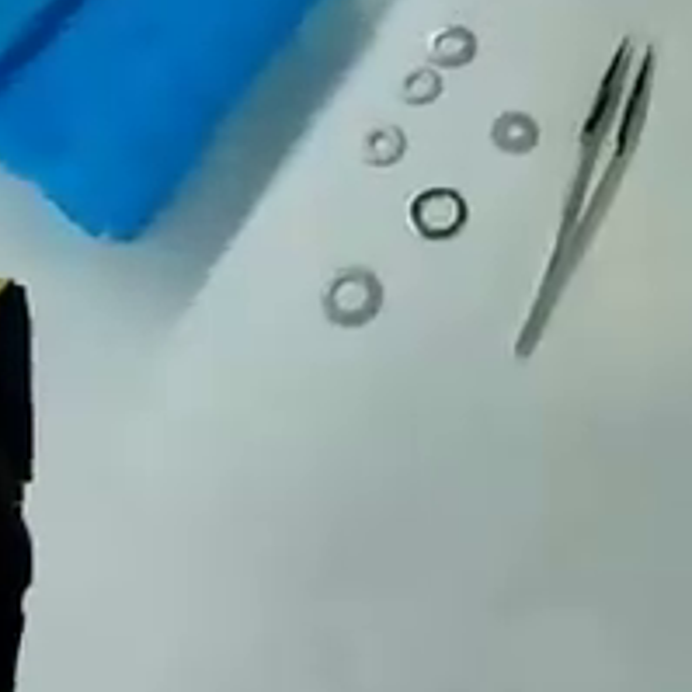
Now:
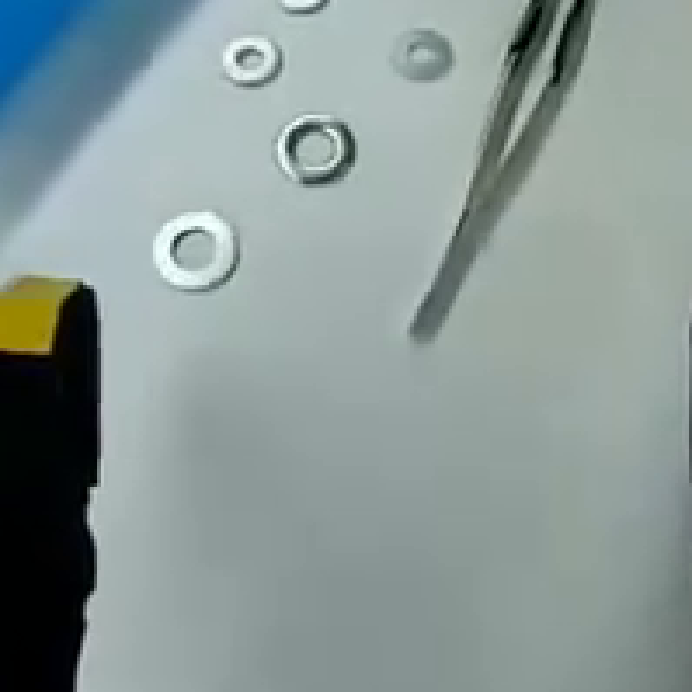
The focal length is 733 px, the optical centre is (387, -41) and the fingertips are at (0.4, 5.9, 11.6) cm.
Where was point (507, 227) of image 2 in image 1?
[585, 267]
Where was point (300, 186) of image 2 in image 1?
[426, 241]
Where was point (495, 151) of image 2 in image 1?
[574, 210]
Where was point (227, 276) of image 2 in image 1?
[374, 314]
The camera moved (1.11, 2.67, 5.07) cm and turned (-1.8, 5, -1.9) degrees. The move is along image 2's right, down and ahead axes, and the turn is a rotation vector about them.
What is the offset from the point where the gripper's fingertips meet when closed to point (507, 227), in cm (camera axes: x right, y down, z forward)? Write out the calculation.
Same point in image 1: (585, 267)
Lens distortion: too large to triangulate
Depth ≈ 15.9 cm
Right of the camera ≈ 2.8 cm
Down from the camera ≈ 6.1 cm
Offset = (right, down, depth) - fingertips = (2.8, 6.1, 15.9) - (0.4, 5.9, 11.6) = (2.4, 0.2, 4.3) cm
Between the fingers? no
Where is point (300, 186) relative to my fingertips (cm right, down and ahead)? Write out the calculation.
Same point in image 1: (426, 241)
Lens distortion: too large to triangulate
Depth ≈ 16.6 cm
Right of the camera ≈ -2.0 cm
Down from the camera ≈ 5.3 cm
Offset = (right, down, depth) - fingertips = (-2.0, 5.3, 16.6) - (0.4, 5.9, 11.6) = (-2.4, -0.6, 5.0) cm
Between the fingers? no
